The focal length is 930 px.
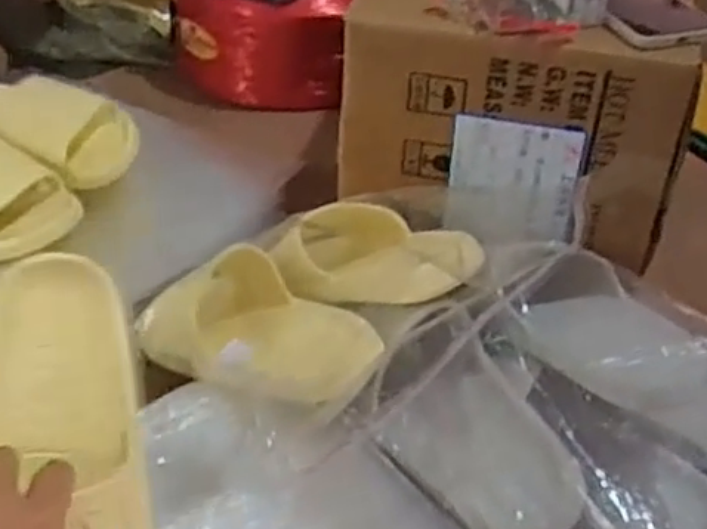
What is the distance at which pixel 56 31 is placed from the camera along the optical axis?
1.127 m

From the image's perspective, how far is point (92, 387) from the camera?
50.8cm

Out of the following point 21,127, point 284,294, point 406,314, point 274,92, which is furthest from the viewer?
point 274,92

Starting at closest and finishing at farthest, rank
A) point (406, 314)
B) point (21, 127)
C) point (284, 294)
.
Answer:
point (406, 314) → point (284, 294) → point (21, 127)

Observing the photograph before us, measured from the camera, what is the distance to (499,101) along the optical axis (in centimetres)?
72.1

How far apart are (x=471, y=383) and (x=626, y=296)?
144mm

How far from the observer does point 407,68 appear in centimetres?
72.3

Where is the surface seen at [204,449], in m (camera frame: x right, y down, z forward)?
(-0.095, 0.120, 0.610)

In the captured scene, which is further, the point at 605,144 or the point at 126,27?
the point at 126,27

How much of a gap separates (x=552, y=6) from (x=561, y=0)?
0.011m

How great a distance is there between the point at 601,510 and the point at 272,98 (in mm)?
652

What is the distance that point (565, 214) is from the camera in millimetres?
765

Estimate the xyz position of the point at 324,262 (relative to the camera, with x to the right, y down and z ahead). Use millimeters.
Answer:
(-22, -2, 739)

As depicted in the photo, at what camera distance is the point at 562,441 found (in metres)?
0.604

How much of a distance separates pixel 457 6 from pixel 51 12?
62.6cm

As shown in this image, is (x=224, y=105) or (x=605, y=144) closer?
(x=605, y=144)

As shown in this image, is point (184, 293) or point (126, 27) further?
point (126, 27)

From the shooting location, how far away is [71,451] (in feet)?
1.606

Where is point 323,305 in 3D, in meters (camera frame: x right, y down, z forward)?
(-0.021, 0.029, 0.664)

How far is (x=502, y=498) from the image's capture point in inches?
22.24

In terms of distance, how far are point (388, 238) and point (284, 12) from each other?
38.6 centimetres

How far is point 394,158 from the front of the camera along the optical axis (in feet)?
2.540

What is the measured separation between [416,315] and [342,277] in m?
0.109
